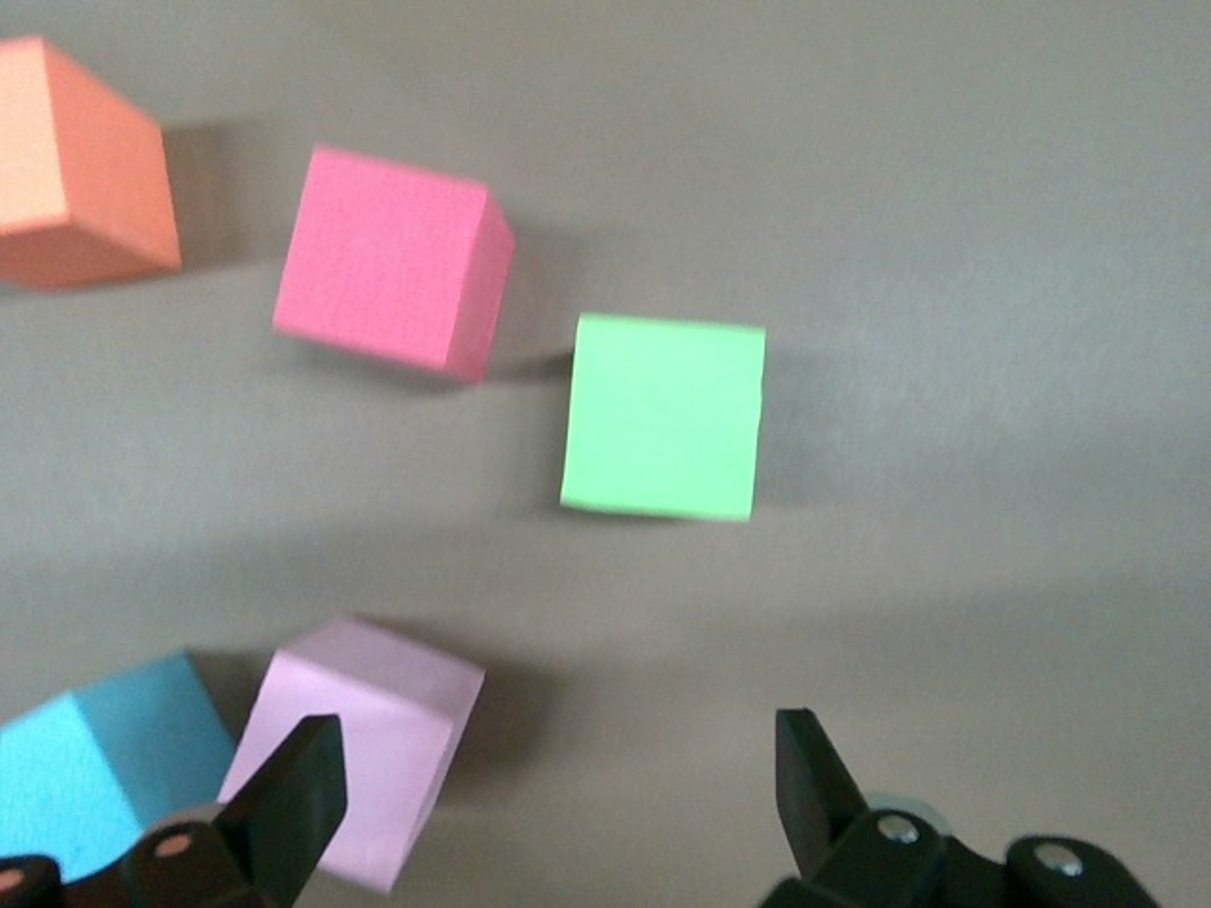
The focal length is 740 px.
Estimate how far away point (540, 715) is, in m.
0.293
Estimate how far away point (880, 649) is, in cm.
29.0
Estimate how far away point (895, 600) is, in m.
0.291
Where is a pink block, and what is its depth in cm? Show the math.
Location: (402, 250)
Opposite edges: (376, 354), (421, 170)
Apparent size = sqrt((421 - 376)**2 + (354 - 170)**2) = 189 px
True size ~ 6.2 cm
Depth = focal length * true size / apparent size = 740 * 6.2 / 189 = 24.3 cm
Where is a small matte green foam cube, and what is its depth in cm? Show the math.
Location: (666, 392)
Opposite edges: (656, 515), (672, 321)
Apparent size = sqrt((672 - 656)**2 + (515 - 321)**2) = 195 px
True size ~ 6.2 cm
Depth = focal length * true size / apparent size = 740 * 6.2 / 195 = 23.5 cm
